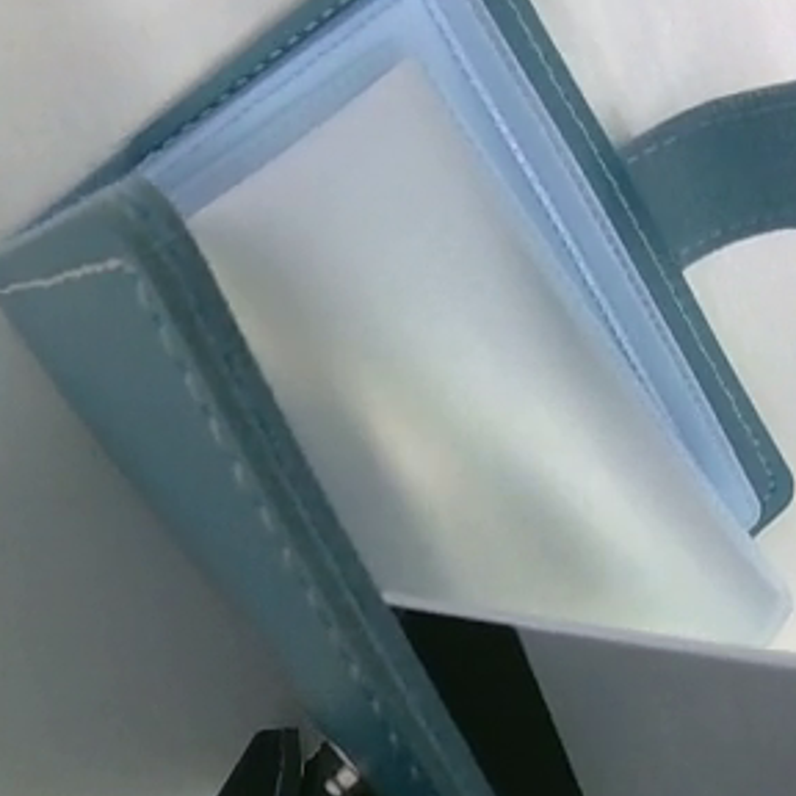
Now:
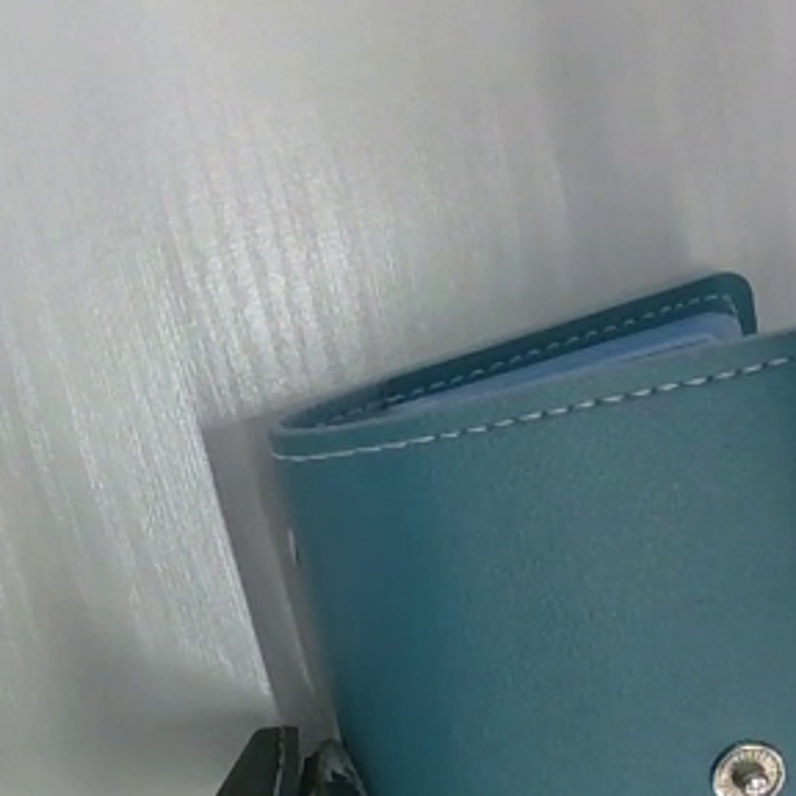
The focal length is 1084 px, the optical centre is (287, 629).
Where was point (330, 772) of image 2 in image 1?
on the gripper
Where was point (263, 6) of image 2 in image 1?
out of view
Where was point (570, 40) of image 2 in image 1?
out of view
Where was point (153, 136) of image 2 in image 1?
out of view
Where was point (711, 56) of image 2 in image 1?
out of view
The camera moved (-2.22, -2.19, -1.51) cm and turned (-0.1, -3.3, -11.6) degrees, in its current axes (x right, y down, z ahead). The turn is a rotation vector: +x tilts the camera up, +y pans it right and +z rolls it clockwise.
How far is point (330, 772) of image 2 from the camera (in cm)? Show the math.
Match in image 1: it moves with the camera, so can't triangulate
Estimated depth ≈ 12.6 cm
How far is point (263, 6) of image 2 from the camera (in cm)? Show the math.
Match in image 1: out of view, so can't triangulate
Estimated depth ≈ 12.7 cm
